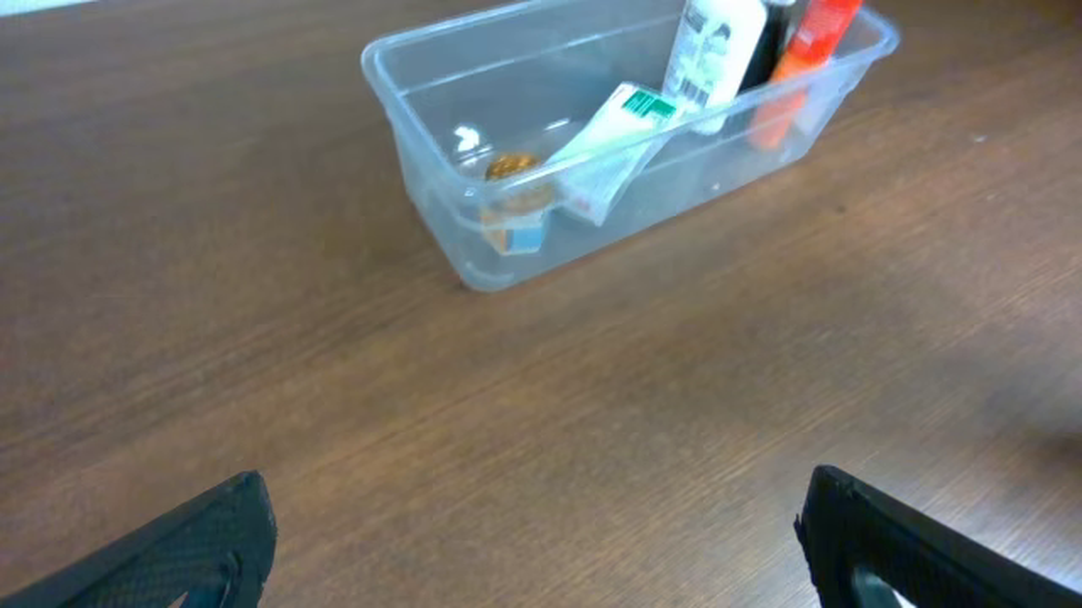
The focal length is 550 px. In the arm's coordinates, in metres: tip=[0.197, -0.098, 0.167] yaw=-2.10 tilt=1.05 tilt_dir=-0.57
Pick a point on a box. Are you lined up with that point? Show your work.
Box: at (494, 81)
Going straight down, the gripper lands at: (507, 603)
Offset right in the image ≈ -0.023 m
Offset up in the image ≈ 0.296 m
Image right, in the arm's axes = (cos(yaw), sin(yaw)) = (cos(-2.10), sin(-2.10)) = (-0.505, -0.863)
Image up, in the arm's axes = (-sin(yaw), cos(yaw)) = (0.863, -0.505)
Move = offset right × image right + offset up × image up = -0.023 × (-0.505, -0.863) + 0.296 × (0.863, -0.505) = (0.267, -0.130) m
Target = tip + move = (0.197, -0.098) + (0.267, -0.130) = (0.464, -0.228) m
Length of the move = √(0.267² + (-0.130)²) = 0.297 m
Lined up (within 0.02 m)? 0.297 ≥ 0.02, so no
